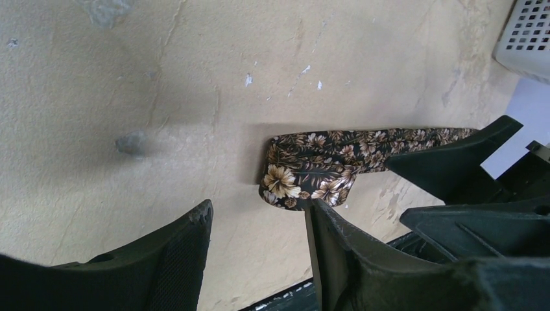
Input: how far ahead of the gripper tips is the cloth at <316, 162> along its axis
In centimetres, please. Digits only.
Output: 5.8
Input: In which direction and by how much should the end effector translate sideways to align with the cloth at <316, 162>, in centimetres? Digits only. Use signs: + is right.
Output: +3.6
